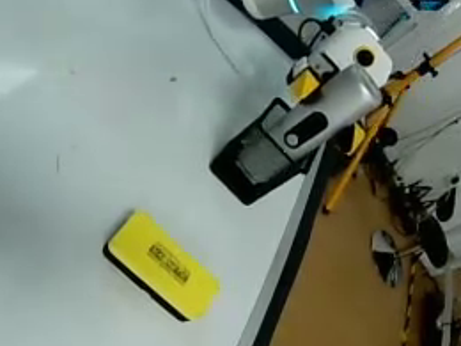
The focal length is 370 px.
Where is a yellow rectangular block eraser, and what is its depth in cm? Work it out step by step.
Pixel: (139, 249)
Opposite edges: (119, 229), (208, 308)
Size in the image = sqrt((208 - 119)^2 + (308 - 229)^2) = 119 px
Real size: about 10.9 cm
Depth = focal length * real size / size in the image = 370 * 10.9 / 119 = 33.9 cm
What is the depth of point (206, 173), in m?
0.447
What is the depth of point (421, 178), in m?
2.457
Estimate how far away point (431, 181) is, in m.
2.429
